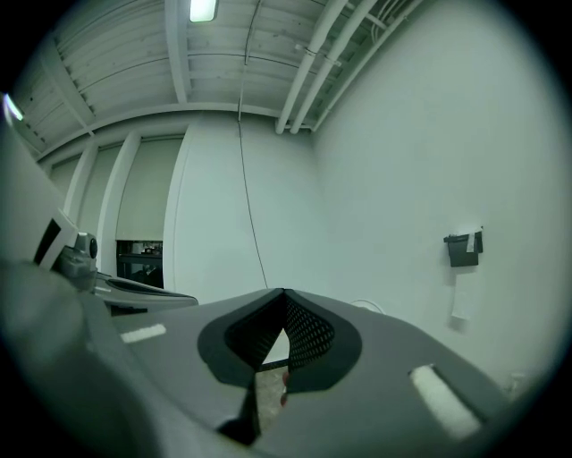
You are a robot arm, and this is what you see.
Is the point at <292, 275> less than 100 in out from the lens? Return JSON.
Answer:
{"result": true}
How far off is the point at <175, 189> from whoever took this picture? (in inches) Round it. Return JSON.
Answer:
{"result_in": 40}
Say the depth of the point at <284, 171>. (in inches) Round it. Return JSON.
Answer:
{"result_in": 54}
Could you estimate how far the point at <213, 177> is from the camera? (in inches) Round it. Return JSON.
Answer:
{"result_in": 45}
